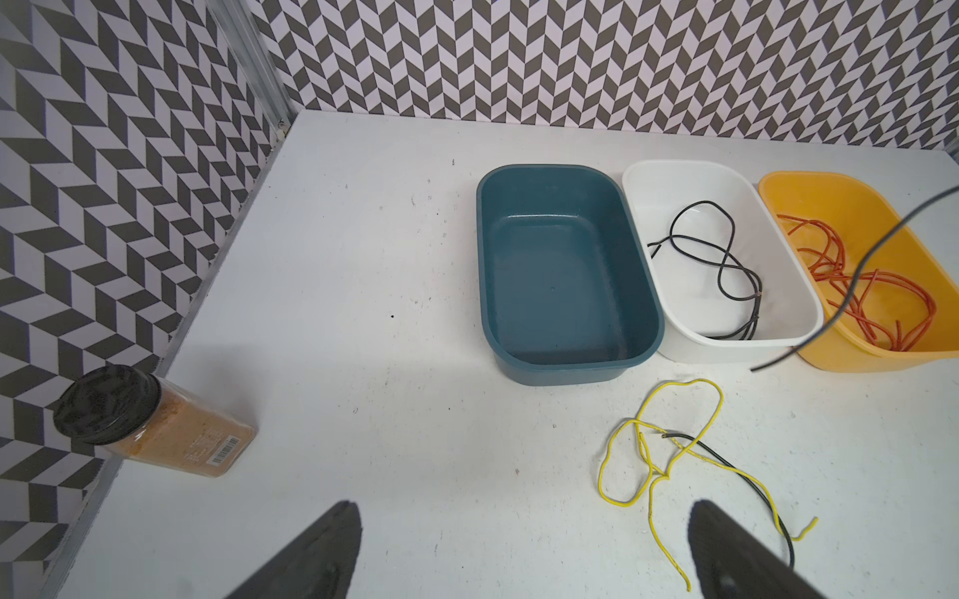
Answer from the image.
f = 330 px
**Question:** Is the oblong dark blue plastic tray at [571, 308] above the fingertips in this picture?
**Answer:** Yes.

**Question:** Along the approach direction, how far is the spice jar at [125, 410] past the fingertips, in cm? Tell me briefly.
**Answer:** 10 centimetres in the pointing direction.

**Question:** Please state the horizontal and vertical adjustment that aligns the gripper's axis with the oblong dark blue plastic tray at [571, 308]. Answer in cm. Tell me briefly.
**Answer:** It's 7 centimetres right and 7 centimetres down.

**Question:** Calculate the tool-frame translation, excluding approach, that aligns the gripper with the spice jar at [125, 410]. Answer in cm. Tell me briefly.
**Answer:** Move 23 centimetres left and 4 centimetres down.

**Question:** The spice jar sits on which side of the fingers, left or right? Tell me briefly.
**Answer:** Easy: left.

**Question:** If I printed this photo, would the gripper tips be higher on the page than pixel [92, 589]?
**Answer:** Yes.

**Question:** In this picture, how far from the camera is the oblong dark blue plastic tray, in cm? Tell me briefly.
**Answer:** It's about 38 centimetres away.

